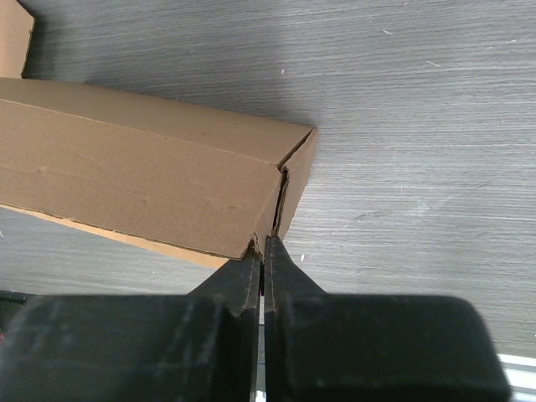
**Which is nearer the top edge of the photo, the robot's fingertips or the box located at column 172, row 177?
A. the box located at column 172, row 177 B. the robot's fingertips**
A.

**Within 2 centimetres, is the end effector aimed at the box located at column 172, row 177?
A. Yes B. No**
B.

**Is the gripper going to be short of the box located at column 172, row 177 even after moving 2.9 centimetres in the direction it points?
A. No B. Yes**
A.

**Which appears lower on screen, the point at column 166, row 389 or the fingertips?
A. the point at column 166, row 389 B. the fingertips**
A.

